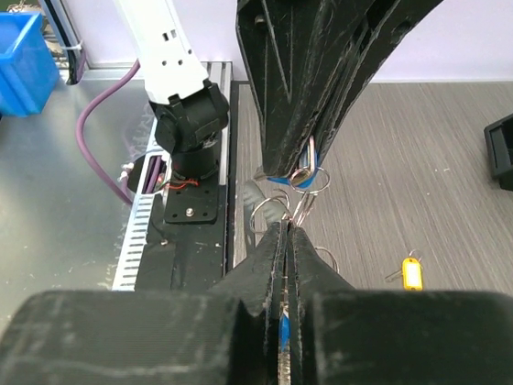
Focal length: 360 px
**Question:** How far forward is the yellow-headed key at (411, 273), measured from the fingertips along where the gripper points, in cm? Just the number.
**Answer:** 12.3

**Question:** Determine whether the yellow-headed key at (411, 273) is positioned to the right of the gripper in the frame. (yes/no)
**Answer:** yes

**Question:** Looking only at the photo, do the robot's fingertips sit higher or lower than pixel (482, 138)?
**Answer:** lower

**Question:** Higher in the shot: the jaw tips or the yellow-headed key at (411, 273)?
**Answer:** the jaw tips

